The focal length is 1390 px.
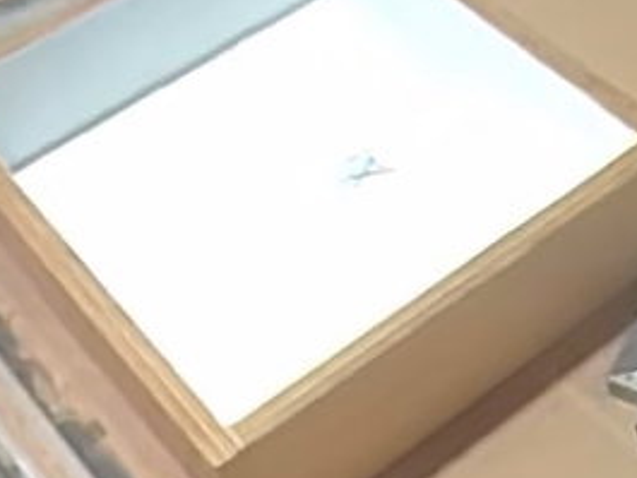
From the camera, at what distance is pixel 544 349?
875 mm

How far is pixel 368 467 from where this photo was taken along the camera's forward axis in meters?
0.836

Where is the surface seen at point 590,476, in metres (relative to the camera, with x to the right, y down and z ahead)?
(0.161, 0.141, 0.816)

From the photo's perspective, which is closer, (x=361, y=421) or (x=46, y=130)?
(x=361, y=421)

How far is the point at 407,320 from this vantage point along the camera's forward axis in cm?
79.0

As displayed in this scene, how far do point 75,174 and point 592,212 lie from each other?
0.415 meters

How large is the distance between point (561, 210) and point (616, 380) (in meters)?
0.119

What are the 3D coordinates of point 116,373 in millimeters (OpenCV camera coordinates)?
(-130, 87, 916)

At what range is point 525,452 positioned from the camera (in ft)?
2.742

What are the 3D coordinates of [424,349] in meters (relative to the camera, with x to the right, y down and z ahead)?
(0.062, 0.065, 0.817)

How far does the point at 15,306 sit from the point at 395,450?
0.296m

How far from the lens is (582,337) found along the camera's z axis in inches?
35.15

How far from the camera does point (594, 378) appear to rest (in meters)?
0.856

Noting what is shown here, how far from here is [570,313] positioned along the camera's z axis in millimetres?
874

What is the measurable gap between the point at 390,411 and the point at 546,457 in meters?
0.099

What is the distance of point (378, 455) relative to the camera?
83.6 cm

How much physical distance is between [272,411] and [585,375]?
213 mm

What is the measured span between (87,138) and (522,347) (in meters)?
0.386

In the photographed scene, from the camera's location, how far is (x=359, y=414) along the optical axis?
81.6cm
